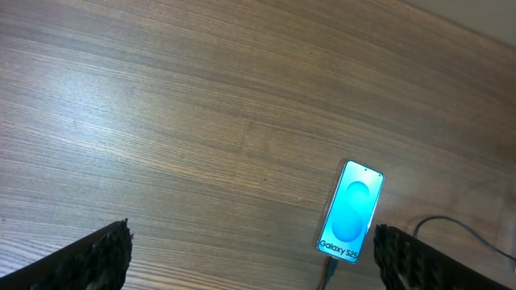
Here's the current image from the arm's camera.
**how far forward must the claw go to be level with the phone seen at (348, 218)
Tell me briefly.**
23.9 centimetres.

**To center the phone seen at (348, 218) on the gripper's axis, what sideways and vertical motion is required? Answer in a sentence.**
The gripper should go 13.8 centimetres to the right and 20.4 centimetres down.

